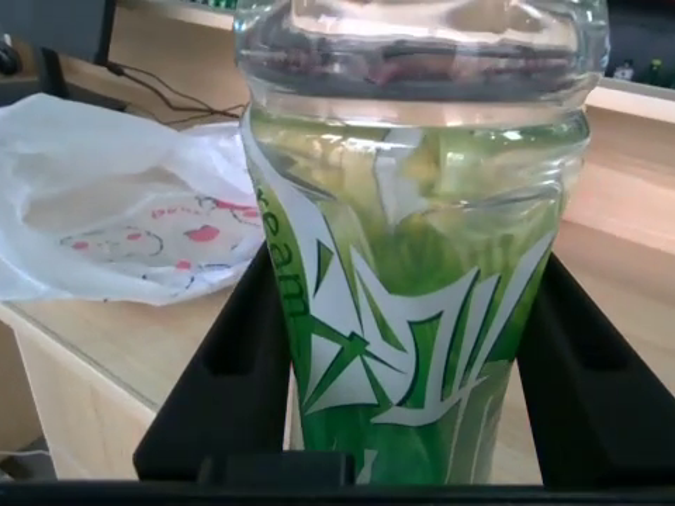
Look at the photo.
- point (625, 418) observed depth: 0.067 m
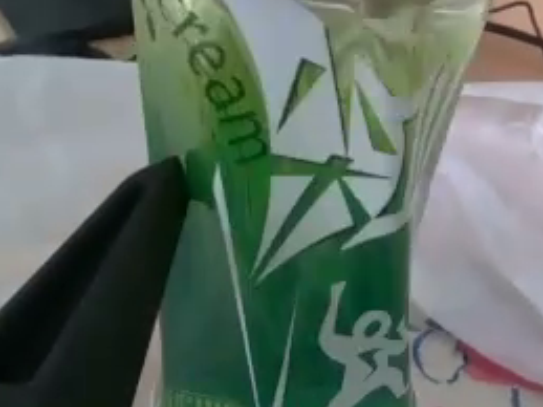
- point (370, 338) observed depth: 0.125 m
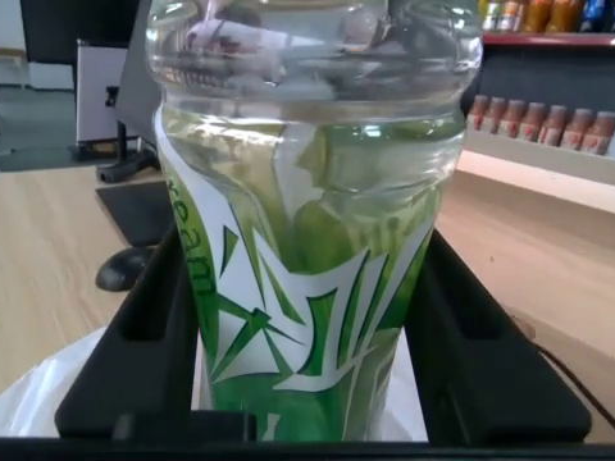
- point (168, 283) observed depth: 0.091 m
